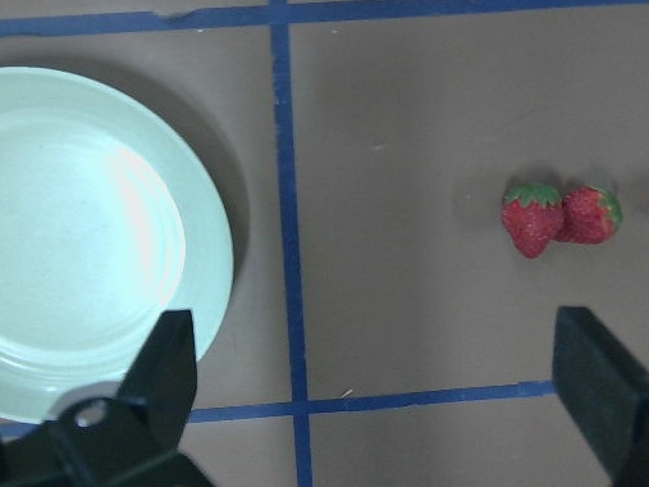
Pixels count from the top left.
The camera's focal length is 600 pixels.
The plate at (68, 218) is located 22.5 centimetres from the end effector's fingertips.
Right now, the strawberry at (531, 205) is 18.4 centimetres from the gripper tips.
